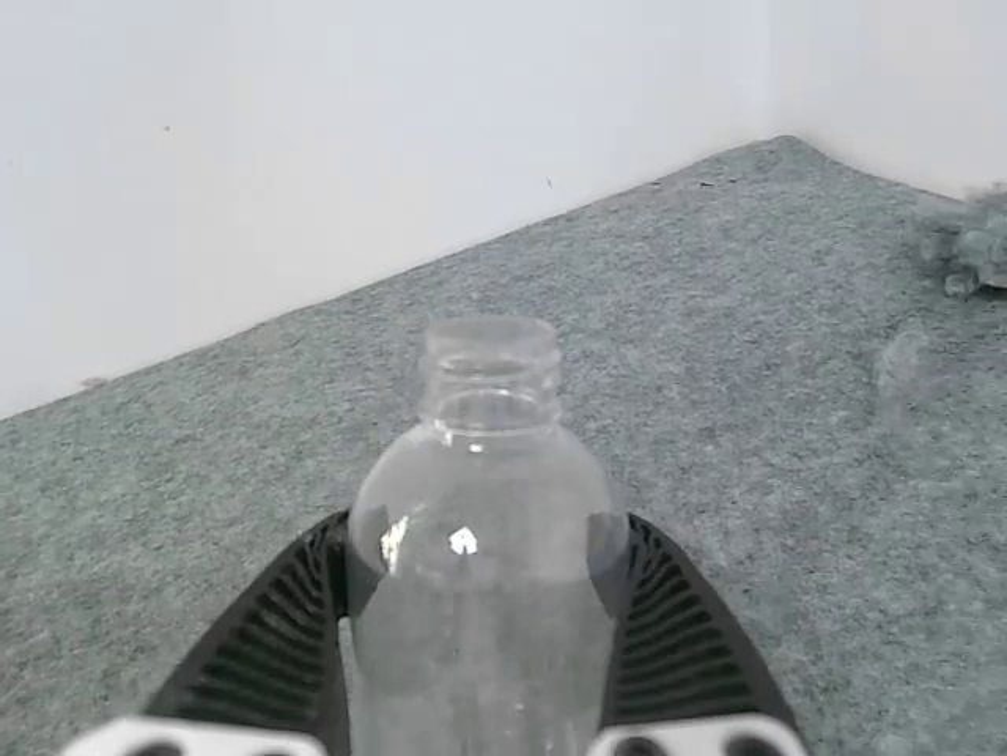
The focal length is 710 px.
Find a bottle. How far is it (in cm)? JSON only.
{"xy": [460, 638], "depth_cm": 10.8}
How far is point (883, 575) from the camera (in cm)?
22.3
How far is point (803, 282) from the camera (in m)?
0.357
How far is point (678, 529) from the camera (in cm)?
25.5
